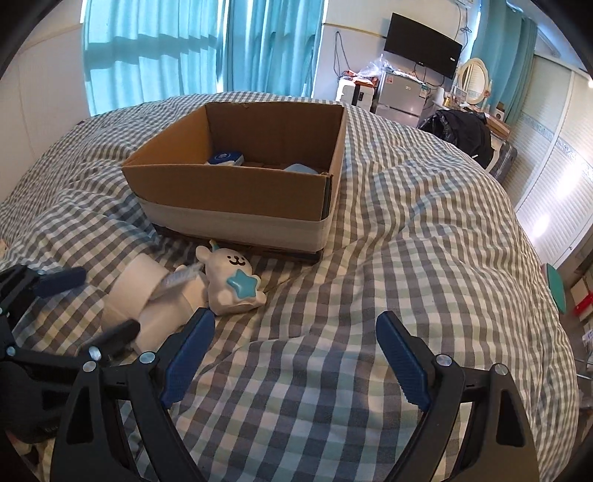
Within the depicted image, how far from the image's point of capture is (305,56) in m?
1.591

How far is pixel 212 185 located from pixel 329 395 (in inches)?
6.67

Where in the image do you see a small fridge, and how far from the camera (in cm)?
(402,96), 139.0 cm

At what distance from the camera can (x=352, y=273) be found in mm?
207

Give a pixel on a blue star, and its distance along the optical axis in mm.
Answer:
(234, 286), 182 mm

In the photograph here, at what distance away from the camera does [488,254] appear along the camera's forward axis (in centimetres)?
21.1

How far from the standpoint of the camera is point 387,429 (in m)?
0.083

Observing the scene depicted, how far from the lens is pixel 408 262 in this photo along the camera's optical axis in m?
0.192

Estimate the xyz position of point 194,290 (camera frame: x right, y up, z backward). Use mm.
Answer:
(-89, -36, -183)

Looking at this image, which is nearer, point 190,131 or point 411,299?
point 411,299

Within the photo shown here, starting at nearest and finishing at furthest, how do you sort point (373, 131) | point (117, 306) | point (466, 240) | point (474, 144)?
point (117, 306)
point (466, 240)
point (373, 131)
point (474, 144)

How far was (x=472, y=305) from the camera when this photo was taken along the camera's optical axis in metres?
0.134

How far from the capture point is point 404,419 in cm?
8.5

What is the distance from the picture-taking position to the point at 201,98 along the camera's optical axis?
20.67 inches

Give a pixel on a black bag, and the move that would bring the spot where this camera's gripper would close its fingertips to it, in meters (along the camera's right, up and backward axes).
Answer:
(463, 130), offset (0.895, 0.672, -0.722)

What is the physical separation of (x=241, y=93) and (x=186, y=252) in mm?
531

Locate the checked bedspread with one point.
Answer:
[408, 260]

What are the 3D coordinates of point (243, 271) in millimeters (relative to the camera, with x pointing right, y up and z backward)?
(-46, -20, -196)

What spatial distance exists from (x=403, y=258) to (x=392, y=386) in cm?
12.6

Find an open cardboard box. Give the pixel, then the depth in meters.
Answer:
(237,193), 0.174 meters

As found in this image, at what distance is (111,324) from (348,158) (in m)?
0.387

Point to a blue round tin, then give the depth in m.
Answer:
(224,158), 0.322 m

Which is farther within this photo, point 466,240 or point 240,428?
point 466,240
